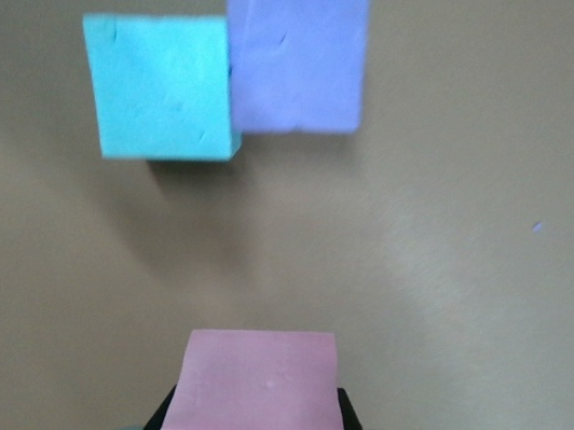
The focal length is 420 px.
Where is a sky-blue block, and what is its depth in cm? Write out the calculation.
Location: (159, 69)
Endpoints: (93, 87), (228, 87)
Span in the image = 228 - 93 = 135 px
Real span ~ 6.0 cm
Depth = focal length * real span / span in the image = 420 * 6.0 / 135 = 18.7 cm
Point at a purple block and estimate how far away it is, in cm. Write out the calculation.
Location: (298, 51)
Endpoints: (232, 66), (364, 66)
Span in the image = 364 - 232 = 132 px
Real span ~ 5.8 cm
Depth = focal length * real span / span in the image = 420 * 5.8 / 132 = 18.5 cm
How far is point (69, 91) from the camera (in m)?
0.239
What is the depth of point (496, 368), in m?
0.312
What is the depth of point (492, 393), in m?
0.321
